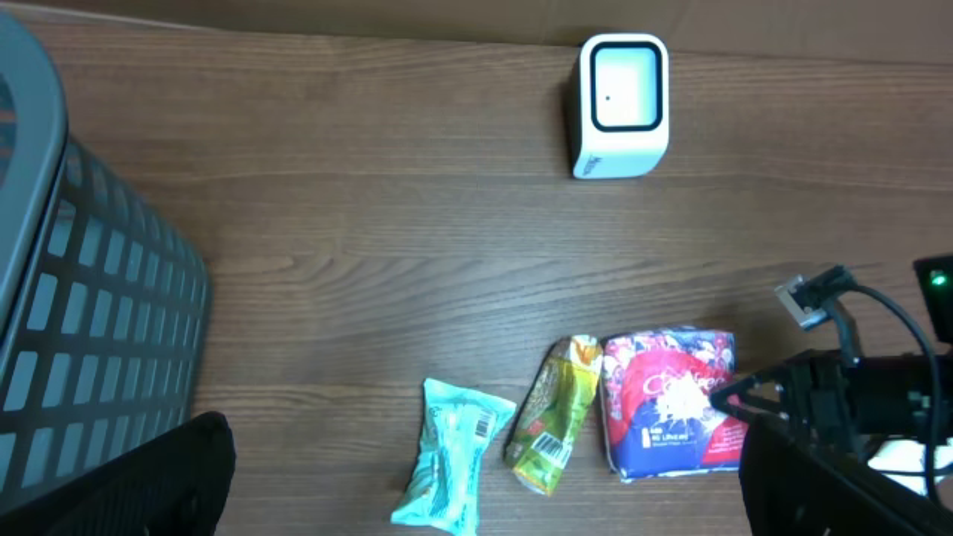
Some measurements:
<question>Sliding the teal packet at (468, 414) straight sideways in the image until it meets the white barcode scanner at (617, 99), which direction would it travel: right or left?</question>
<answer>right</answer>
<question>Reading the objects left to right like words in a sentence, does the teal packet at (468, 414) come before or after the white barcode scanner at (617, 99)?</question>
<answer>before</answer>
